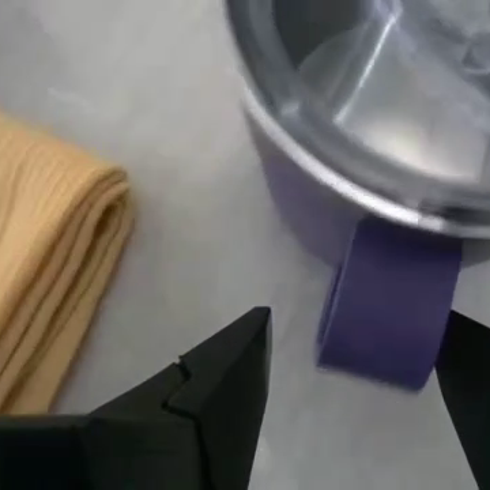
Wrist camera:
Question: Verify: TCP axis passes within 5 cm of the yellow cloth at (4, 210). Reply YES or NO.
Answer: NO

